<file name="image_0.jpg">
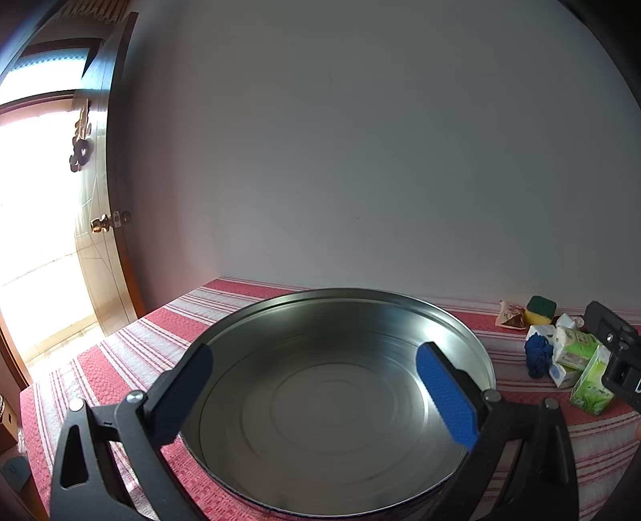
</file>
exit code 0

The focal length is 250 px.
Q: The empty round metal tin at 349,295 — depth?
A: 292 millimetres.
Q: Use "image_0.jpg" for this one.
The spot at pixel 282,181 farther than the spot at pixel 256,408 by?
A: 244 millimetres.
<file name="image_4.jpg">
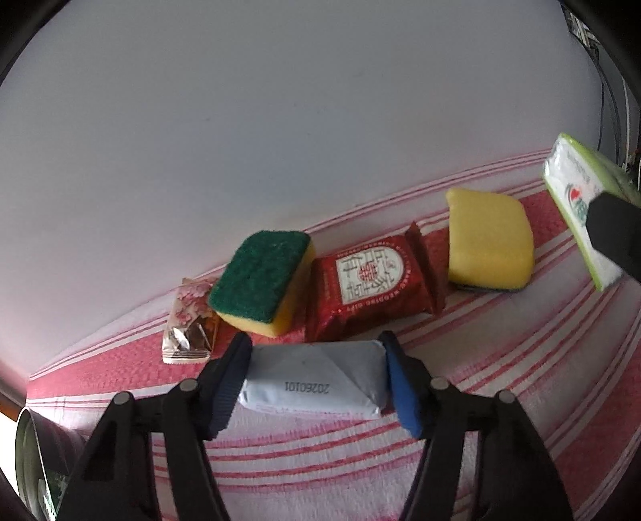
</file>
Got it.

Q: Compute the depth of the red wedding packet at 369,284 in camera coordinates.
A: 121 millimetres.
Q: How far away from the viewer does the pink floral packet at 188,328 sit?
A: 157 millimetres.
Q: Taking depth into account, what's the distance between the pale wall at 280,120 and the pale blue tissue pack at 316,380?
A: 165 millimetres.
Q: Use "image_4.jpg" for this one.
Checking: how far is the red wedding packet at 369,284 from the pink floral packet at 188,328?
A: 129 millimetres.
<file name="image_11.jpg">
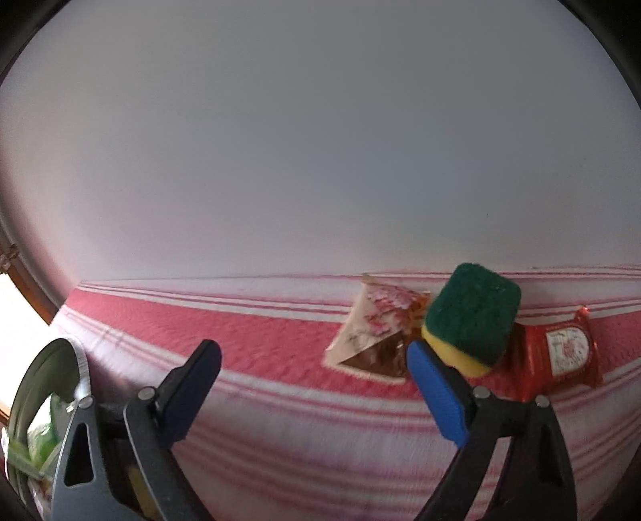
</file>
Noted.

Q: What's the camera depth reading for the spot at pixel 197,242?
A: 231 millimetres.
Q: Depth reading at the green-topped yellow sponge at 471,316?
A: 127 millimetres.
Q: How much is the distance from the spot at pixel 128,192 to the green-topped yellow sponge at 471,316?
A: 326 millimetres.
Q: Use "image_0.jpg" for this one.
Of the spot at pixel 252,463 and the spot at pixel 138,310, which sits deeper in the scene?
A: The spot at pixel 138,310.
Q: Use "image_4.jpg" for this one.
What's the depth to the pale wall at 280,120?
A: 151 millimetres.
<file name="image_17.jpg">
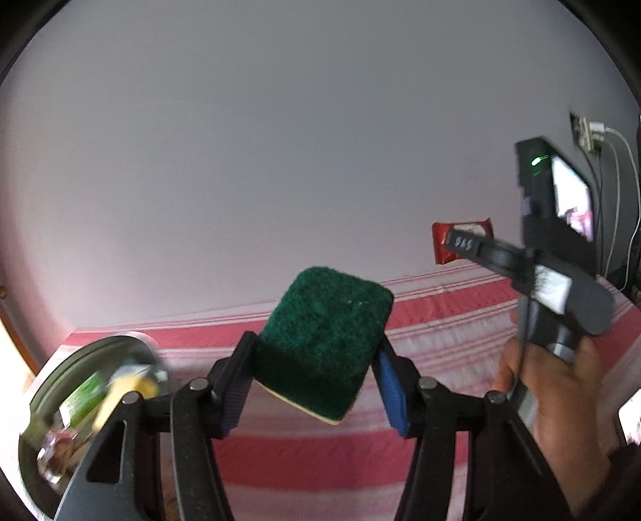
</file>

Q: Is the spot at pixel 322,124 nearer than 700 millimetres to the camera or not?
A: Yes.
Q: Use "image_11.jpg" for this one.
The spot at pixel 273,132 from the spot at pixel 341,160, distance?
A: 48 millimetres.
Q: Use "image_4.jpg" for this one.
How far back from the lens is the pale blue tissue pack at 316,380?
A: 98 millimetres.
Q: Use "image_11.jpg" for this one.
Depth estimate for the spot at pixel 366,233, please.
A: 182 millimetres.
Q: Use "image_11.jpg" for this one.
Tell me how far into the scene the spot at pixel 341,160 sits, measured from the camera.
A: 146 millimetres.
